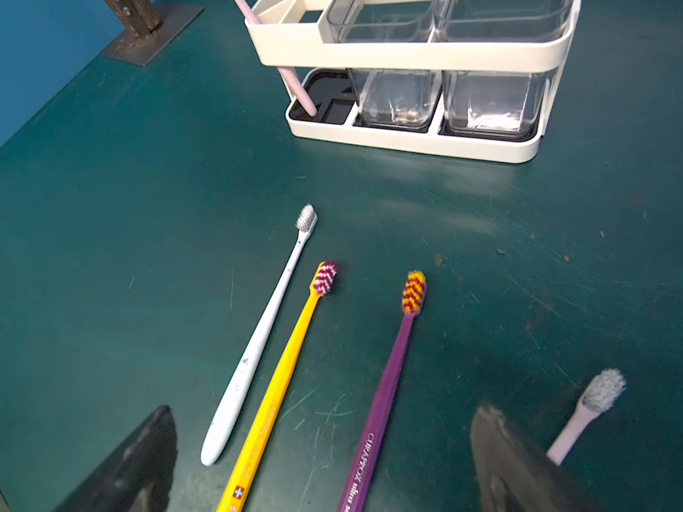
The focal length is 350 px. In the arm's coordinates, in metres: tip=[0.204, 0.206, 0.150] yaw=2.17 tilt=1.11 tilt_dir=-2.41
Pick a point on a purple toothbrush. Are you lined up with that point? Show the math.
Purple toothbrush: at (384, 408)
Where the gripper would land if lowered straight down: (383, 470)
Offset right in the picture ≈ 0.004 m
Offset up in the picture ≈ 0.029 m
Picture right, in the arm's axes = (cos(yaw), sin(yaw)) = (cos(2.17), sin(2.17)) = (-0.564, 0.826)
Picture up, in the arm's axes = (-sin(yaw), cos(yaw)) = (-0.826, -0.564)
Move = offset right × picture right + offset up × picture up = 0.004 × (-0.564, 0.826) + 0.029 × (-0.826, -0.564) = (-0.026, -0.013) m
Target = tip + move = (0.204, 0.206) + (-0.026, -0.013) = (0.178, 0.193) m
Length of the move = √((-0.026)² + (-0.013)²) = 0.029 m
Lined up (within 0.02 m)? 0.029 ≥ 0.02, so no
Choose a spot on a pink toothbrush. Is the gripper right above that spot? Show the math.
Pink toothbrush: at (249, 14)
Where the gripper would land if lowered straight down: (383, 470)
Offset right in the picture ≈ -0.060 m
Offset up in the picture ≈ 0.271 m
Picture right, in the arm's axes = (cos(yaw), sin(yaw)) = (cos(2.17), sin(2.17)) = (-0.564, 0.826)
Picture up, in the arm's axes = (-sin(yaw), cos(yaw)) = (-0.826, -0.564)
Move = offset right × picture right + offset up × picture up = -0.060 × (-0.564, 0.826) + 0.271 × (-0.826, -0.564) = (-0.190, -0.202) m
Target = tip + move = (0.204, 0.206) + (-0.190, -0.202) = (0.014, 0.004) m
Length of the move = √((-0.190)² + (-0.202)²) = 0.277 m
Lined up (within 0.02 m)? 0.277 ≥ 0.02, so no
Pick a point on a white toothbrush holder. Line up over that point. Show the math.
White toothbrush holder: at (412, 54)
Where the gripper would land if lowered straight down: (383, 470)
Offset right in the picture ≈ 0.056 m
Offset up in the picture ≈ 0.222 m
Picture right, in the arm's axes = (cos(yaw), sin(yaw)) = (cos(2.17), sin(2.17)) = (-0.564, 0.826)
Picture up, in the arm's axes = (-sin(yaw), cos(yaw)) = (-0.826, -0.564)
Move = offset right × picture right + offset up × picture up = 0.056 × (-0.564, 0.826) + 0.222 × (-0.826, -0.564) = (-0.215, -0.079) m
Target = tip + move = (0.204, 0.206) + (-0.215, -0.079) = (-0.011, 0.127) m
Length of the move = √((-0.215)² + (-0.079)²) = 0.229 m
Lined up before the move (within 0.02 m)? 0.229 ≥ 0.02, so no
